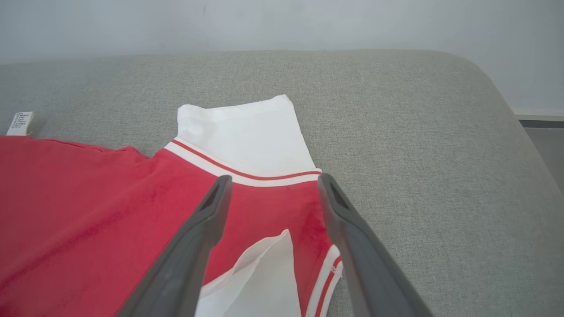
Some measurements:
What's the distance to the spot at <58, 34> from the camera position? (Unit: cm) 43.8 cm.
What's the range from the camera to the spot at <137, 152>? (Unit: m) 0.219 m.
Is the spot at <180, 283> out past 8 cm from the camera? No.
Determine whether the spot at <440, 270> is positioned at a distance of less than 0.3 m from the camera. Yes.
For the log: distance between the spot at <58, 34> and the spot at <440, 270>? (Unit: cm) 78.8 cm.
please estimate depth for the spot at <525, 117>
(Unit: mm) 608 mm.
